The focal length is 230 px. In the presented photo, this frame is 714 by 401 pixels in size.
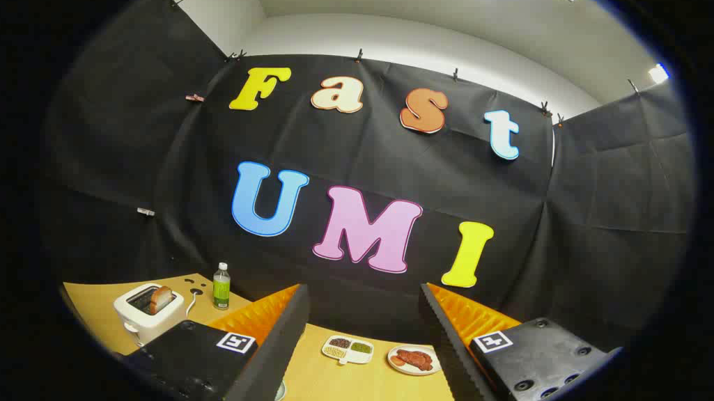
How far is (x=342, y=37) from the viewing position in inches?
42.04

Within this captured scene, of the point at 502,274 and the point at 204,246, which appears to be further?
the point at 204,246

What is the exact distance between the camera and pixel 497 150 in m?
0.837

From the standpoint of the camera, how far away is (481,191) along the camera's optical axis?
805 mm

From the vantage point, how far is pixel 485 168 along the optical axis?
0.819 metres

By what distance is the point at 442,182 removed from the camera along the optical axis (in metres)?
0.820

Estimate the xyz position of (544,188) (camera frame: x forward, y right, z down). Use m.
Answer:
(0.792, 0.861, -0.057)

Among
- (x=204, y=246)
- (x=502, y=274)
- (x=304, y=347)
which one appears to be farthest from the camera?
(x=204, y=246)

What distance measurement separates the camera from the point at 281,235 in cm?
82.8

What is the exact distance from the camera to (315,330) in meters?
0.680

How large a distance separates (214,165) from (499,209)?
1272mm

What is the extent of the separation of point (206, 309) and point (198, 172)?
72.8 centimetres

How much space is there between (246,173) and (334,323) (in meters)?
0.778

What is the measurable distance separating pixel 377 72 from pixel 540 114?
927 mm

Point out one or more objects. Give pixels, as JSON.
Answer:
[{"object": "wooden tabletop", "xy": [341, 383]}, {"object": "brown bread slice", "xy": [161, 299]}]

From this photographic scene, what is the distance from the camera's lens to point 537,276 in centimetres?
70.6

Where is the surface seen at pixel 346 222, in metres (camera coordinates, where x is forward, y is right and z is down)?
(0.809, -0.038, 0.090)

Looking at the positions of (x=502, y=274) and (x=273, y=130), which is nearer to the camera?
(x=502, y=274)
